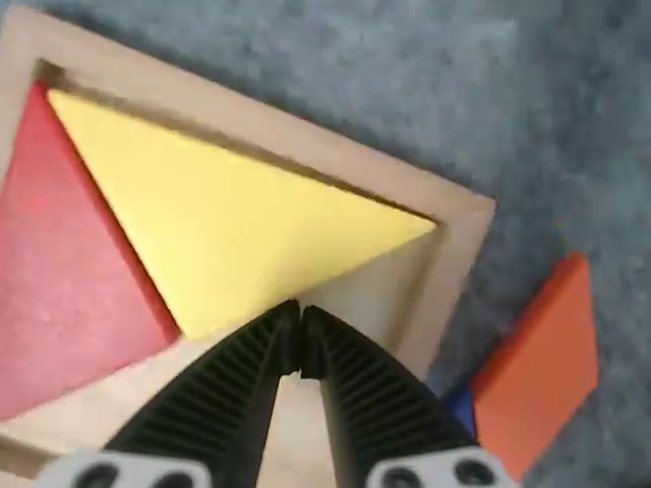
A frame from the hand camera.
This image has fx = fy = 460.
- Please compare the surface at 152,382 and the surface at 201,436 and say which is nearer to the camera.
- the surface at 201,436
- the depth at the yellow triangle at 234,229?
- 0.12 metres
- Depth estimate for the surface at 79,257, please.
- 0.11 metres
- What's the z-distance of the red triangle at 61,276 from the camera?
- 0.11 metres
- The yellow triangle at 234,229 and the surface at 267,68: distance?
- 0.04 metres
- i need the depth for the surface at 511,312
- 0.13 metres
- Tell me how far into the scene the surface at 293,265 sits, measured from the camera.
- 0.12 metres
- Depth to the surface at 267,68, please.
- 0.12 metres
